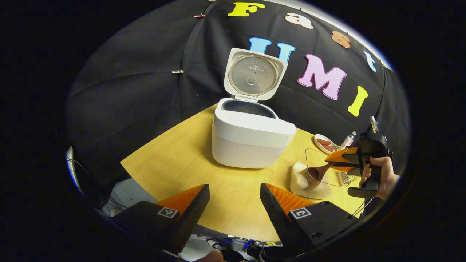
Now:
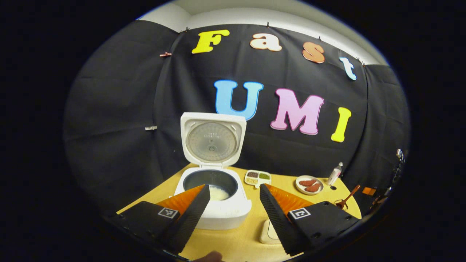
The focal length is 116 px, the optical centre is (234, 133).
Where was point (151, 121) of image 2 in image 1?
[179, 66]
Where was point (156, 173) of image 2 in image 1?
[174, 119]
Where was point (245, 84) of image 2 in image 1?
[279, 44]
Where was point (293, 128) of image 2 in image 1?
[317, 88]
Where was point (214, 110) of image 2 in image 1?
hidden
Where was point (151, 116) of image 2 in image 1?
[179, 62]
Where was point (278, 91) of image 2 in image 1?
[308, 55]
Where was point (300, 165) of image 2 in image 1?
[317, 125]
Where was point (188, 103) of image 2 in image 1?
[219, 52]
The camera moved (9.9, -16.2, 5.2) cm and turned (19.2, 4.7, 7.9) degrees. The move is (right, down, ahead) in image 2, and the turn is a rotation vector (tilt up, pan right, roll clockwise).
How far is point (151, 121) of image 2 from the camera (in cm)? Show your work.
Match in image 1: (179, 66)
Lens distortion: too large to triangulate
Depth ≈ 74.8 cm
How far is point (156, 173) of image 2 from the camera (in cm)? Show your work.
Match in image 1: (174, 119)
Lens distortion: too large to triangulate
Depth ≈ 79.2 cm
